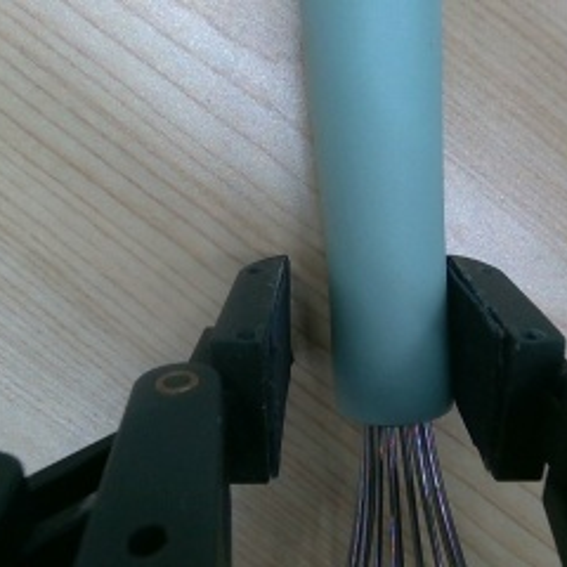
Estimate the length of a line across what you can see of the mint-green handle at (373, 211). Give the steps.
Real size ≈ 1.9 cm
Edge pixels: (324, 213), (442, 210)
Size in the image = √((442 - 324)² + (213 - 210)²) = 118 px
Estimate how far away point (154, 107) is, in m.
0.102
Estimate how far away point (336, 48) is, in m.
0.076
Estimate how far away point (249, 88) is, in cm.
10.4
